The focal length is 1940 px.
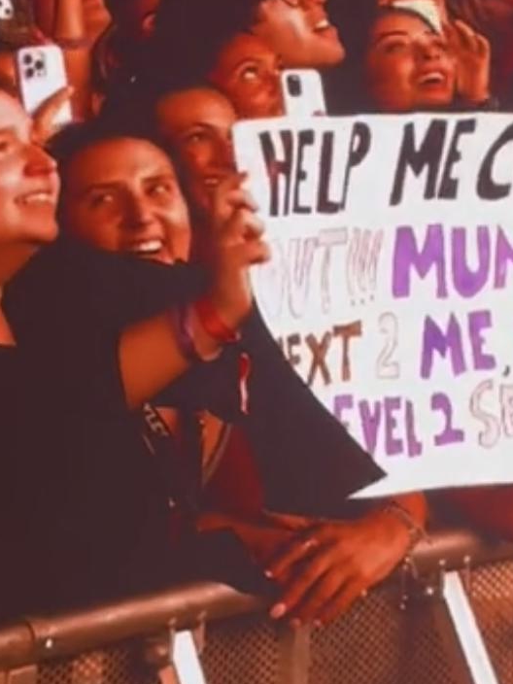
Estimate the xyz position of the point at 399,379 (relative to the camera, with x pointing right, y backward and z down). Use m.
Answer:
(0.17, -2.27, 0.04)

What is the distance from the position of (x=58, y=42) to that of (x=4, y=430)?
1.31 ft

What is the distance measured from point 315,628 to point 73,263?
0.51 m

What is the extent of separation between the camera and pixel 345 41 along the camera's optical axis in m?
2.19

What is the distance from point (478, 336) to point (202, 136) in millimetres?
468

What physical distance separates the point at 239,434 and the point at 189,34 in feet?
1.42

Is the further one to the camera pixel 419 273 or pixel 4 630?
pixel 419 273

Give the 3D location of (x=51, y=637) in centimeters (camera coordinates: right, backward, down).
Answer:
(-21, -195, 30)

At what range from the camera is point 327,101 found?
7.13 feet

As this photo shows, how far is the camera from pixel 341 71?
7.16 ft

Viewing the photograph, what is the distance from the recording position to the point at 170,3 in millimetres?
2051

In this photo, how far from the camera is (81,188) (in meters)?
1.99

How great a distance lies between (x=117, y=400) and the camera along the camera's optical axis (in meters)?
2.01

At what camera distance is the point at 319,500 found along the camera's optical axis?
7.15ft

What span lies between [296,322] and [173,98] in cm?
29

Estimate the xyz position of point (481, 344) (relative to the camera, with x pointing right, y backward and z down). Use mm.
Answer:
(271, -2339, 3)

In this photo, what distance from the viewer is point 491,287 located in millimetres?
2344

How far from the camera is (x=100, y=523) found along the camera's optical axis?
6.58 ft

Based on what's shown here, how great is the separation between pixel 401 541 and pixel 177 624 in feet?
1.04
